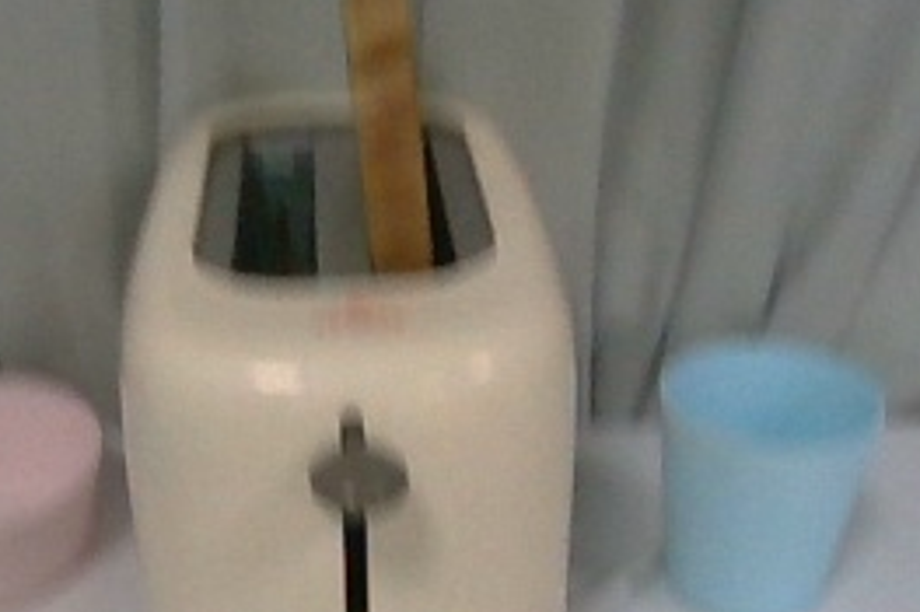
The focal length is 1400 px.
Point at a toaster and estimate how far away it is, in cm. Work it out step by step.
Position in the image: (348, 431)
Opposite edges: (127, 454), (571, 454)
Size in pixels = 571 − 127 = 444 px
Physical size ≈ 12.3 cm
Distance from the camera = focal length × physical size ÷ size in pixels = 1400 × 12.3 ÷ 444 = 38.8 cm
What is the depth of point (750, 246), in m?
0.566
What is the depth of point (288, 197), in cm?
49.6
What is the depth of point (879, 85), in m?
0.527
